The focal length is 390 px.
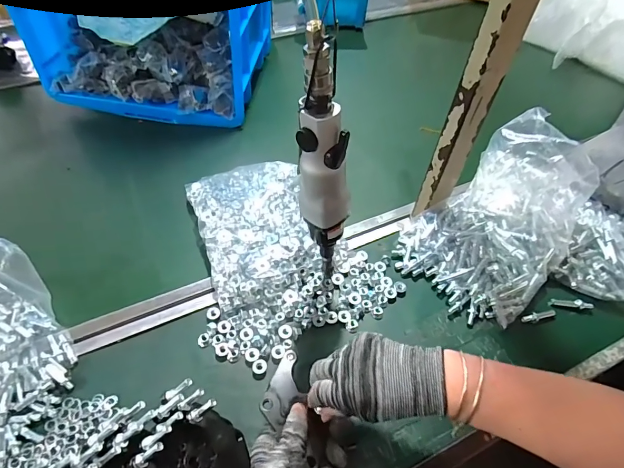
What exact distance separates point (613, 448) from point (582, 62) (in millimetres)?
959

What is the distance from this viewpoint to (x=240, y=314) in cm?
49.4

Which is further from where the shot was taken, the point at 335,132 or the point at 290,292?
the point at 290,292

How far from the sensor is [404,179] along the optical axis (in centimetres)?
69.4

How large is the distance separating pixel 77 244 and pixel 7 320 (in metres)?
0.126

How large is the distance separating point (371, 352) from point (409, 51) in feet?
2.725

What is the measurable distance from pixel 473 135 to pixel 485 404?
0.993 feet

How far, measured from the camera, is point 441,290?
52.0 centimetres

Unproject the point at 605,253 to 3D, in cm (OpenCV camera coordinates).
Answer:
(40.0, 2.6, 52.6)

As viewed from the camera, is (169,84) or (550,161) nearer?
(550,161)

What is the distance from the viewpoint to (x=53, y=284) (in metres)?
0.497

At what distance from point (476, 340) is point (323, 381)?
0.239 m

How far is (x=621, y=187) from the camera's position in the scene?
576 millimetres

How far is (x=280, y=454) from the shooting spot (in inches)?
13.51

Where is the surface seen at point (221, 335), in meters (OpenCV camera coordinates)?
(-0.112, 0.126, 0.477)

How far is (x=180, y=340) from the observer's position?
0.474 meters

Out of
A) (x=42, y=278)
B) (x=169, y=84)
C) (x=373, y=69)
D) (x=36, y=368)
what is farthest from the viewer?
(x=373, y=69)

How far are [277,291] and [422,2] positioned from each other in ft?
3.482

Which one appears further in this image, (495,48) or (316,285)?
(316,285)

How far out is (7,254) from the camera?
0.466 m

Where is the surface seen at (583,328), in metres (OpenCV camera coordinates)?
(0.361, 0.125, 0.512)

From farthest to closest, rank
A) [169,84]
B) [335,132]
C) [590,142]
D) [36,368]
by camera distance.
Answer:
1. [169,84]
2. [590,142]
3. [36,368]
4. [335,132]

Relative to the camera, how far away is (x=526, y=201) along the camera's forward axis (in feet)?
1.896
